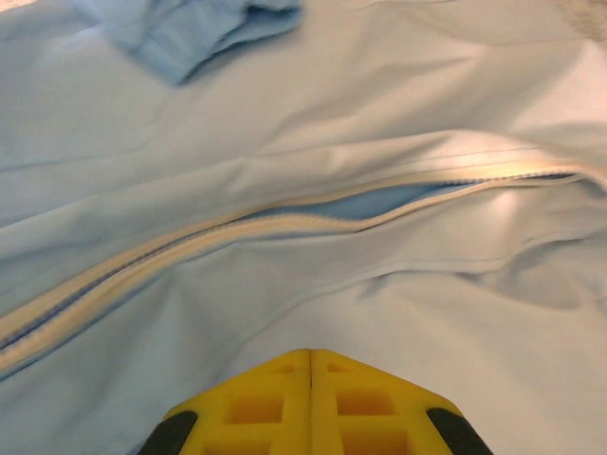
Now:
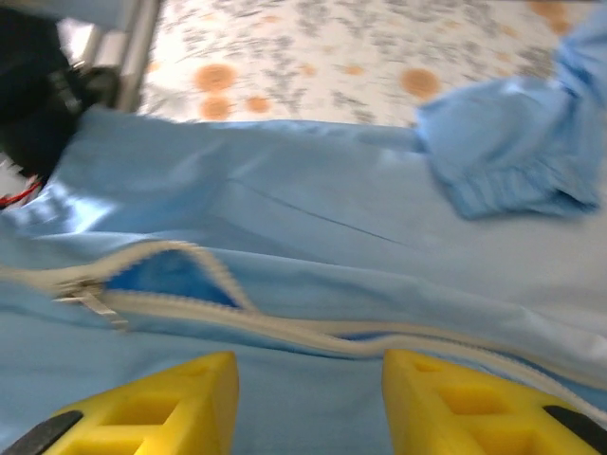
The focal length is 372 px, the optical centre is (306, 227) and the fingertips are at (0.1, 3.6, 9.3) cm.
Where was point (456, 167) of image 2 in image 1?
[132, 25]
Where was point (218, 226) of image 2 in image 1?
out of view
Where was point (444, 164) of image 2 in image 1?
[119, 28]
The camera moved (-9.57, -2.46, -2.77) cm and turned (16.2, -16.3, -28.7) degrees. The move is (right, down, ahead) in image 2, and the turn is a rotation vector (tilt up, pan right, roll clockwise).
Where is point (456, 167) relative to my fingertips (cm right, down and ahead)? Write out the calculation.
Match in image 1: (132, 25)
Lens distortion: small
Without the rotation = (132, 25) rotated by (-16.2, 16.3, 28.7) degrees = (331, 125)
Disparity in x = 331 - 456 = -125 px
Pixels from centre = 331 - 306 = 25 px
Depth = (focal length * move right - pixels from centre * move ahead) / disparity = (372 * (-9.57) - 25 * (-2.77)) / (-125) = (-3560.04 - (-69.25)) / (-125) = -3490.79 / (-125) = 27.9 cm
Right of the camera: about 11.4 cm
Down from the camera: about -4.5 cm
From the fingertips = (right, down, depth) - fingertips = (11.4, -4.5, 27.9) - (0.1, 3.6, 9.3) = (11.3, -8.1, 18.6) cm
Would closing now pinch that exact spot? no
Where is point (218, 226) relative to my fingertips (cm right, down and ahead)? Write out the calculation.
Match in image 1: out of view, so can't triangulate
Depth: about 25.9 cm
Right of the camera = (x - centre x) * depth / focal length = (218 - 306) * 25.9 / 372 = -6.1 cm
Down from the camera = (y - centre y) * depth / focal length = (226 - 227) * 25.9 / 372 = -0.1 cm
From the fingertips = (right, down, depth) - fingertips = (-6.1, -0.1, 25.9) - (0.1, 3.6, 9.3) = (-6.2, -3.7, 16.6) cm
Would closing now pinch that exact spot? no
